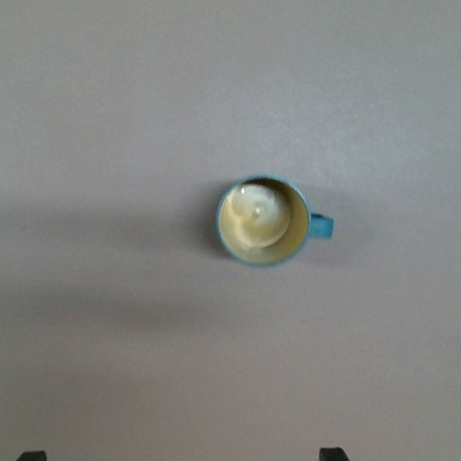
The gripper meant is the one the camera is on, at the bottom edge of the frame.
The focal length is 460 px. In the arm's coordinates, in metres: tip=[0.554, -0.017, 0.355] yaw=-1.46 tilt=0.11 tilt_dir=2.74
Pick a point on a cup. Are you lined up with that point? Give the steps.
Cup: pixel (267, 220)
Going straight down, the gripper lands at: (220, 272)
Error right in the image ≈ 0.051 m
Error up in the image ≈ 0.057 m
Image right, in the arm's axes = (cos(yaw), sin(yaw)) = (cos(-1.46), sin(-1.46)) = (0.111, -0.994)
Image up, in the arm's axes = (-sin(yaw), cos(yaw)) = (0.994, 0.111)
Move = error right × image right + error up × image up = 0.051 × (0.111, -0.994) + 0.057 × (0.994, 0.111) = (0.062, -0.044) m
Target = tip + move = (0.554, -0.017) + (0.062, -0.044) = (0.616, -0.061) m
Length of the move = √(0.062² + (-0.044)²) = 0.076 m
Lined up (within 0.02 m)? 0.076 ≥ 0.02, so no
